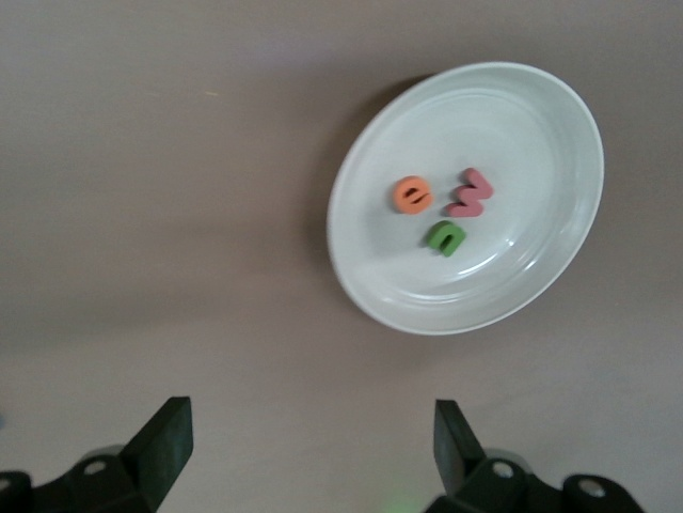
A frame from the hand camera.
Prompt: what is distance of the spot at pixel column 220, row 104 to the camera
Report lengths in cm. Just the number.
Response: 24.6

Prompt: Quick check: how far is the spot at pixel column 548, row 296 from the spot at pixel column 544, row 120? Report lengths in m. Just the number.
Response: 0.163

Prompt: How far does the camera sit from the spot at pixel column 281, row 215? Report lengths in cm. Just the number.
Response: 28.6

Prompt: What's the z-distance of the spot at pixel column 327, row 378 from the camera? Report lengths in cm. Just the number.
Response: 36.6

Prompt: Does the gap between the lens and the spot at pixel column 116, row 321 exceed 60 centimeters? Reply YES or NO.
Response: NO

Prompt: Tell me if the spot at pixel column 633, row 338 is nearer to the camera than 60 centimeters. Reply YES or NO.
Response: YES

